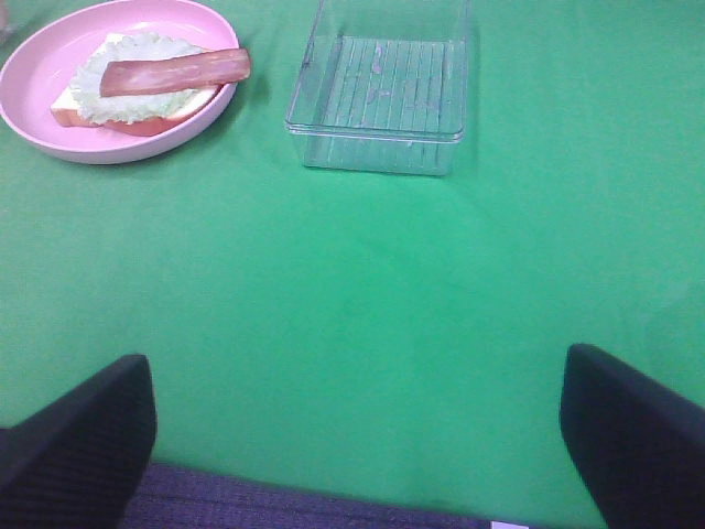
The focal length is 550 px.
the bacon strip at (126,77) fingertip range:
0.399 m
